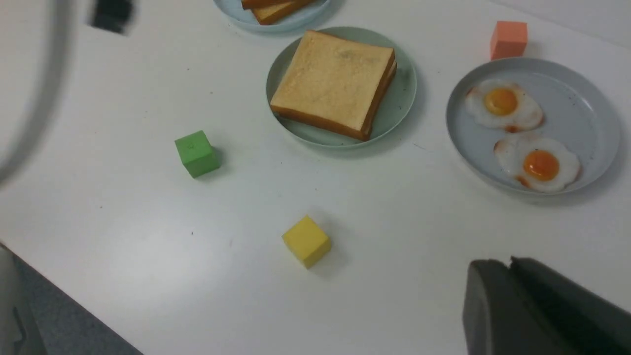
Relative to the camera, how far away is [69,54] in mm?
646

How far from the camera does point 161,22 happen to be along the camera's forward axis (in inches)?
26.27

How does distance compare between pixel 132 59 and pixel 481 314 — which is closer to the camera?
pixel 481 314

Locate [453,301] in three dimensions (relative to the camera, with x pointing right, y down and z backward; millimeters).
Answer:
(143, 126, -468)

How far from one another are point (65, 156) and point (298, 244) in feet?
1.088

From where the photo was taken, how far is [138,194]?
0.541m

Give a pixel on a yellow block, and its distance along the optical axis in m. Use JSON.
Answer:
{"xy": [306, 241], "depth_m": 0.463}

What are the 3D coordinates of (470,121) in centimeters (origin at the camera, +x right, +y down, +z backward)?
(19.3, -7.6, -56.5)

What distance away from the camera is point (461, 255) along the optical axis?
49.0cm

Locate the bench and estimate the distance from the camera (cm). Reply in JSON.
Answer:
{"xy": [237, 300], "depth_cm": 47.9}

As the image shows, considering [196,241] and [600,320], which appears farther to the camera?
[196,241]

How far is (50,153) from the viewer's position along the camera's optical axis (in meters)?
0.572

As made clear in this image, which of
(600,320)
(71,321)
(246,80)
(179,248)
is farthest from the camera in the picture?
(71,321)

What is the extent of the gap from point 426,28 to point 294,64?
0.209 meters

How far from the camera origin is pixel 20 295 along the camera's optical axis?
514mm

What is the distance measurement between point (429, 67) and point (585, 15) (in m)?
0.236

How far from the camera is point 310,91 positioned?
0.553m

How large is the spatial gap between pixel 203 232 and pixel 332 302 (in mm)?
167

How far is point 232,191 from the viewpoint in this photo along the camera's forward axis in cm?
53.7

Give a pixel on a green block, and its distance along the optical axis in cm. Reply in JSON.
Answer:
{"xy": [196, 153], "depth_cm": 51.6}
